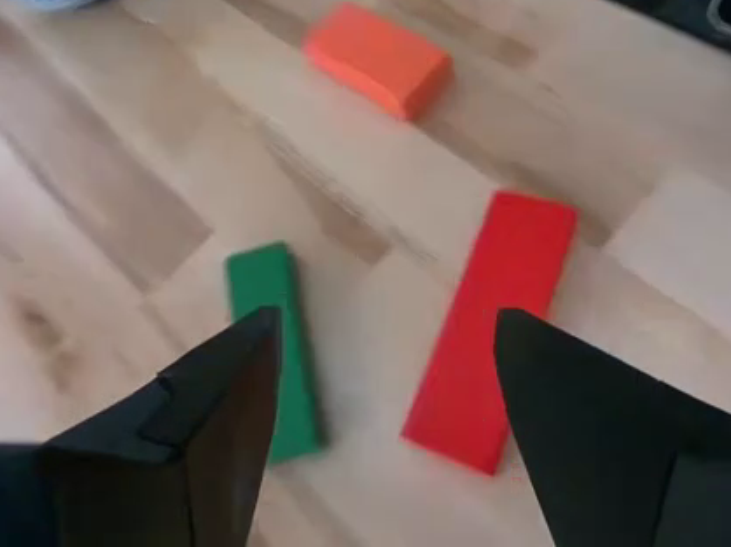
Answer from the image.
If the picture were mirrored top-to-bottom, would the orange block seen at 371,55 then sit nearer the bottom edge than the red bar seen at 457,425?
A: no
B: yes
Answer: B
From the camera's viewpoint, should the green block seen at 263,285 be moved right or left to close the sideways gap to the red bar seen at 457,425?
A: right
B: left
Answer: A
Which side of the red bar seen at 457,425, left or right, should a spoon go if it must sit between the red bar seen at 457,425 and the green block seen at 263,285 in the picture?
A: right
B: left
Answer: B
